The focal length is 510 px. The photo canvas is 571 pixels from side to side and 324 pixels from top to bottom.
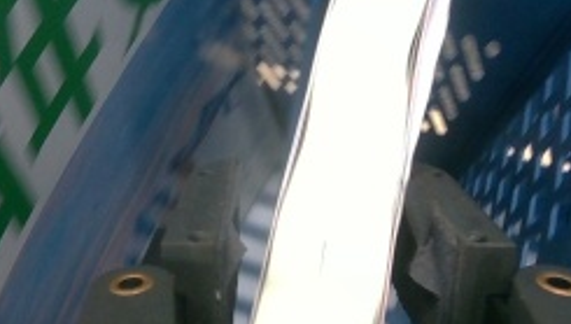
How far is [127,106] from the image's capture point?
6.54 inches

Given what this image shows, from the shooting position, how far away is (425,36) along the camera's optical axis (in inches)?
2.93

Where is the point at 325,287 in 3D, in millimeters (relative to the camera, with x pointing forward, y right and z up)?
(58, 4, -14)

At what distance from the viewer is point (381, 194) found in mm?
64

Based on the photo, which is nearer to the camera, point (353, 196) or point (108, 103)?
point (353, 196)

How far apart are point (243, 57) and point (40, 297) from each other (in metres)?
0.161

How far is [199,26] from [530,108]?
142mm

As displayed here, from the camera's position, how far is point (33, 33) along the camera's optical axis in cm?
11.1

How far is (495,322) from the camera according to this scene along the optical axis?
0.073m

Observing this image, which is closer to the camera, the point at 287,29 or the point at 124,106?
the point at 124,106

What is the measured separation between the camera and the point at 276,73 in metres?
0.299

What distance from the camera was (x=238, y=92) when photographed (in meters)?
0.274

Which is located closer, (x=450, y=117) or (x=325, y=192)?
(x=325, y=192)

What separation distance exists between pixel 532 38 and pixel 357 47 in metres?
0.172

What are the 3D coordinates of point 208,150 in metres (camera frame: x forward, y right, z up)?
(0.262, -0.040, 0.006)

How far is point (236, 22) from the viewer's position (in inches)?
9.65

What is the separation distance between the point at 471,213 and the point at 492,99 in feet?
0.634

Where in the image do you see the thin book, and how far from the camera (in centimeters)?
(357, 175), 6.5 centimeters
